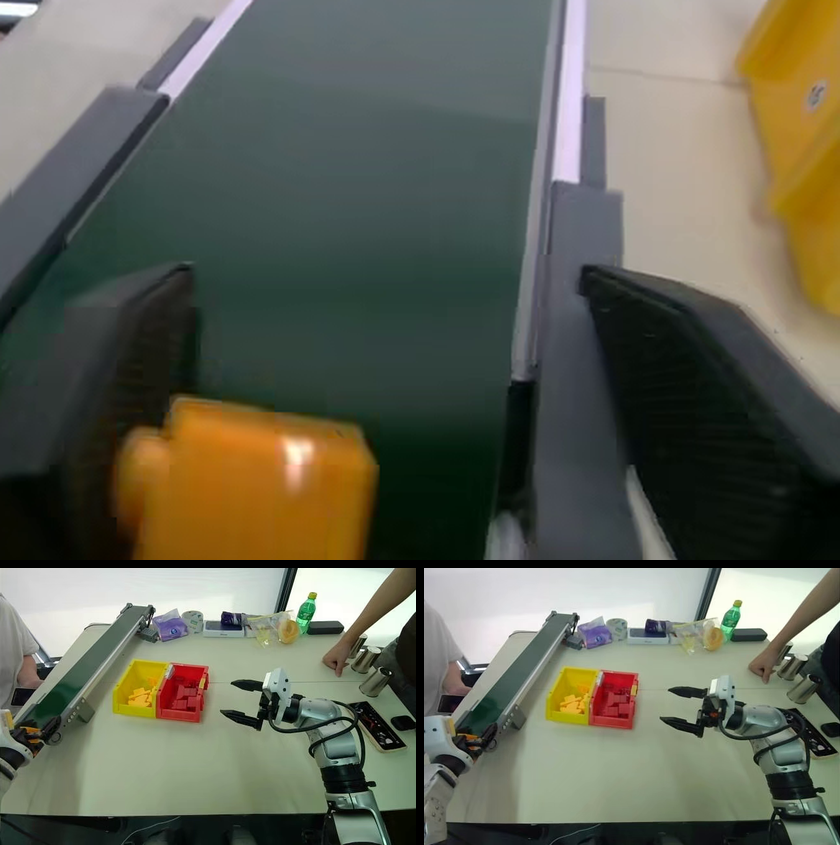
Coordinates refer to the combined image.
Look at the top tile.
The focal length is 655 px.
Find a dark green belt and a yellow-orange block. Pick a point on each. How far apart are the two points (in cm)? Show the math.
Dark green belt: pixel (377, 163), depth: about 13.2 cm
Yellow-orange block: pixel (238, 499), depth: about 6.5 cm
Difference across the image: about 4.5 cm
Depth difference = 13.2 - 6.5 = 6.7 cm
Straight-line distance = sqrt(difference across the image^2 + depth difference^2) = sqrt(4.5^2 + 6.7^2) = 8.1 cm
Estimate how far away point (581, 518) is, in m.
0.079
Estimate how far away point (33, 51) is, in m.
0.269
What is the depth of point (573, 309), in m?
0.104
